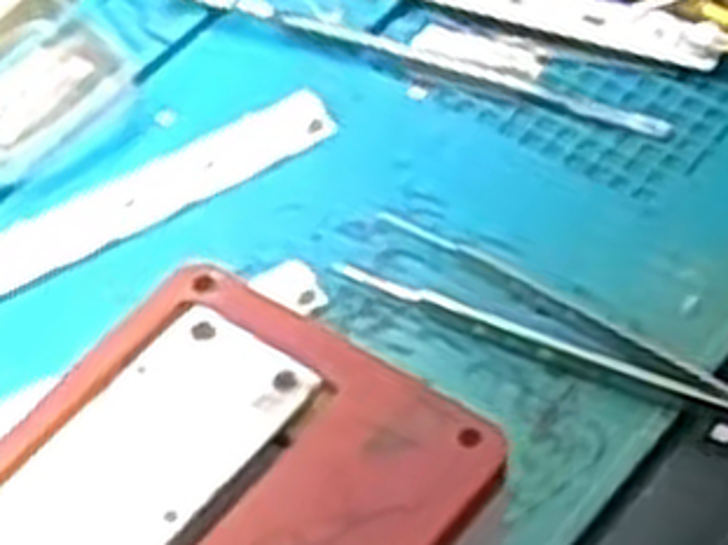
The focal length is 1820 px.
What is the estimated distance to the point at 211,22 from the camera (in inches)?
23.05

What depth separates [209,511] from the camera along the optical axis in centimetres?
40.6

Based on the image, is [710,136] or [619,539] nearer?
[619,539]

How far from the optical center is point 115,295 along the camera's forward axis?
517mm

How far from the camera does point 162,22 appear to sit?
0.59 metres

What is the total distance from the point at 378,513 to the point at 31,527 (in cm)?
7.7

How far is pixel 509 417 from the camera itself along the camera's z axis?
0.49m

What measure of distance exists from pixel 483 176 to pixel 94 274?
0.12m

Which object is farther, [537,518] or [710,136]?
[710,136]

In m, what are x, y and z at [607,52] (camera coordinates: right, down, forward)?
(0.075, -0.068, 0.566)

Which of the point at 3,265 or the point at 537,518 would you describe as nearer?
the point at 537,518

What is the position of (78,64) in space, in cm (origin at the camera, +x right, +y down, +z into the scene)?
(-9.1, -6.6, 58.0)

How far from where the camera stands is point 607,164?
53.9 cm

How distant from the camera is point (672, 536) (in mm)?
462

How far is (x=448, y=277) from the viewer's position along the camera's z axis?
0.52 metres

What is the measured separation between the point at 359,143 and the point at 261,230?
0.04m

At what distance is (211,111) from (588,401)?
6.20 inches

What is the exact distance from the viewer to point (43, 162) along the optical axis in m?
0.55

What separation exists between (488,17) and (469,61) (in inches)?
0.74

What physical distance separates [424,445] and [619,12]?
208 millimetres

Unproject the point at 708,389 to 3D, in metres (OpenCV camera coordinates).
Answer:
(0.089, 0.030, 0.475)
